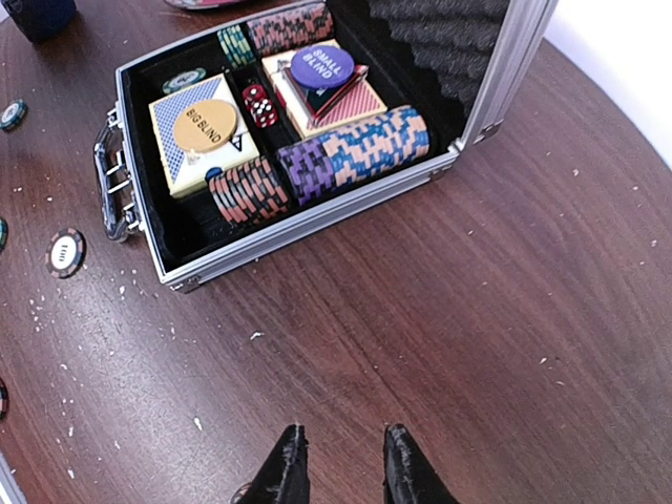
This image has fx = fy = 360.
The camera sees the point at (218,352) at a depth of 20.6 centimeters.
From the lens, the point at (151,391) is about 19.4 centimeters away.
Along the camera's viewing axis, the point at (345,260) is 23.0 centimeters out.
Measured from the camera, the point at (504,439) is 19.6 centimeters away.
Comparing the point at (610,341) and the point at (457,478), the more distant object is the point at (610,341).
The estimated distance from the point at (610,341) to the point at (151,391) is 33.7 centimeters.
